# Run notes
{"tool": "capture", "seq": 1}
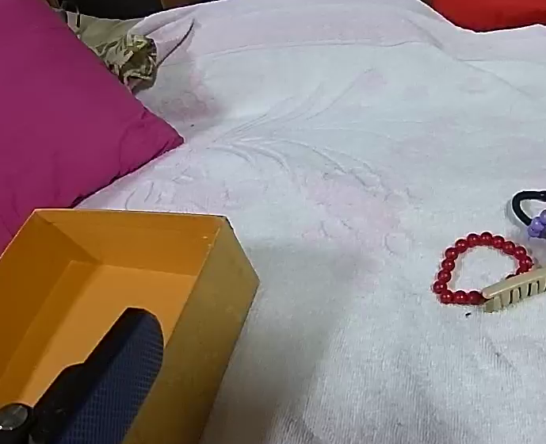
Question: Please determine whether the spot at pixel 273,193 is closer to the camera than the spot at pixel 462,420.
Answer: No.

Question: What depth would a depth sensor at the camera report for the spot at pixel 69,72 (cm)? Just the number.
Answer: 52.3

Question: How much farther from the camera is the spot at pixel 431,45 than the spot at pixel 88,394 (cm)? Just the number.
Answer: 45.6

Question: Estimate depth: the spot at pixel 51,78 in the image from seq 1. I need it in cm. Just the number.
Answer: 50.3

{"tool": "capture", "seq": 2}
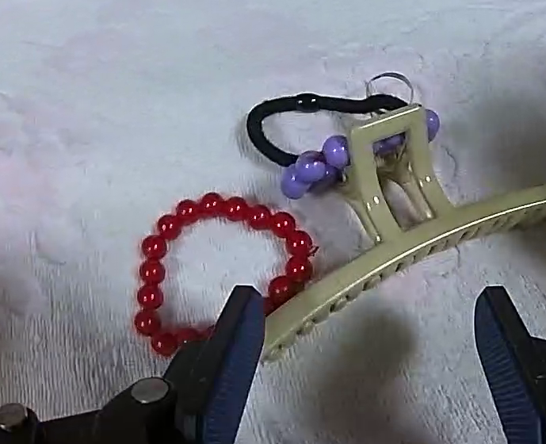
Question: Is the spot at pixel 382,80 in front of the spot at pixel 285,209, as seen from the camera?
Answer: No.

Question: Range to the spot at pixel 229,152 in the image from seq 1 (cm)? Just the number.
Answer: 50.2

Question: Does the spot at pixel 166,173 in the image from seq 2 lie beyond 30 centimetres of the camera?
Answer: No.

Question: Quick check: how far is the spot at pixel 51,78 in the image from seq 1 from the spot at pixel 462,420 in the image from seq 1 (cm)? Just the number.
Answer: 52.2

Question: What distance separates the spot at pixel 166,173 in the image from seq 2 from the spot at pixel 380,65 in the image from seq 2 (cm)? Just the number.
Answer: 10.8

